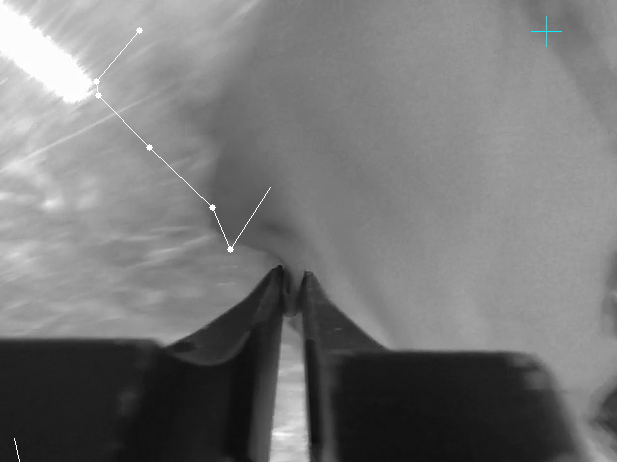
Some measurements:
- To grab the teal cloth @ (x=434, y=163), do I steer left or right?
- Right.
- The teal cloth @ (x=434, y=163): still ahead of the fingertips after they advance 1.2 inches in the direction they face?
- Yes.
